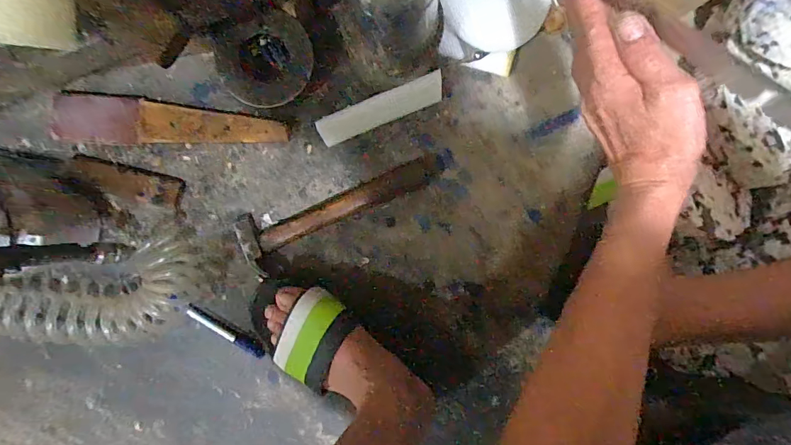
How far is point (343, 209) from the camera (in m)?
0.489
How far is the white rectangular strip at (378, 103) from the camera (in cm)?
50.2
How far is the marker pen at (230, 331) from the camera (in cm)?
52.7
